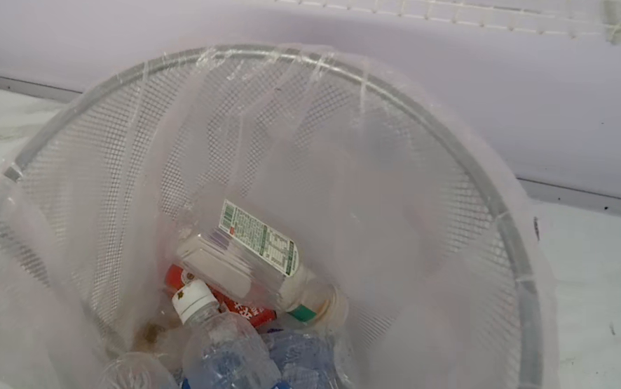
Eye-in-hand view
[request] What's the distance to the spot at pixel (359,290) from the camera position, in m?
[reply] approx. 0.365m
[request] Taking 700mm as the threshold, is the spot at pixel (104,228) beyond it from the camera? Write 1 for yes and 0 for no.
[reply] 0
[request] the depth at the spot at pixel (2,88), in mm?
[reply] approx. 599mm
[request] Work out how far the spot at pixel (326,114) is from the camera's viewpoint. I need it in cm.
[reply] approx. 29.9cm
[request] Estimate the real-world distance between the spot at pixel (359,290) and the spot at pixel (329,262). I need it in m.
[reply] approx. 0.031m
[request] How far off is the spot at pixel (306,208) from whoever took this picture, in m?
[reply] approx. 0.356m
